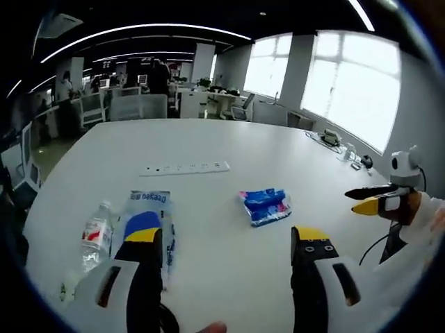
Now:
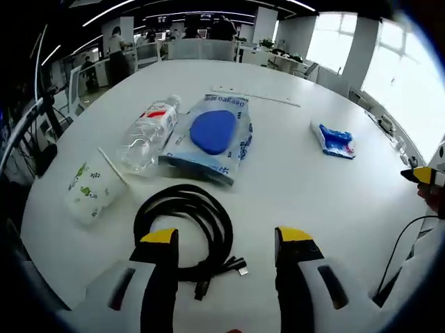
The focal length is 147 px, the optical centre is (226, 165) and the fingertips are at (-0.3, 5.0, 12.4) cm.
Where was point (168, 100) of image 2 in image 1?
[100, 211]
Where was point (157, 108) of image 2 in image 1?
[92, 227]
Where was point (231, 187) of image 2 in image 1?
[167, 291]
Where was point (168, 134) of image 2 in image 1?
[108, 248]
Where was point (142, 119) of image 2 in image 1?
[85, 242]
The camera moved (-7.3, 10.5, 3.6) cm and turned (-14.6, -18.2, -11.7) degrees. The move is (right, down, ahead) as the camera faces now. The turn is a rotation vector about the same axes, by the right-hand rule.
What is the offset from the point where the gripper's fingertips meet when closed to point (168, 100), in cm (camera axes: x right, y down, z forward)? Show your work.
Same point in image 1: (100, 211)
Lens distortion: too large to triangulate
Depth by eye ≈ 24.8 cm
Right of the camera ≈ -11.2 cm
Down from the camera ≈ -12.3 cm
From the fingertips = (right, down, depth) − fingertips = (-11.2, -12.3, 24.8) − (-0.3, 5.0, 12.4) = (-10.9, -17.3, 12.4) cm
Would closing now pinch that exact spot? no
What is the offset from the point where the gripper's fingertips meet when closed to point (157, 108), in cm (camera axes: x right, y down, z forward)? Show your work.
Same point in image 1: (92, 227)
Lens distortion: too large to triangulate
Depth by eye ≈ 20.2 cm
Right of the camera ≈ -11.0 cm
Down from the camera ≈ -8.9 cm
From the fingertips = (right, down, depth) − fingertips = (-11.0, -8.9, 20.2) − (-0.3, 5.0, 12.4) = (-10.7, -13.9, 7.8) cm
Would closing now pinch that exact spot? no
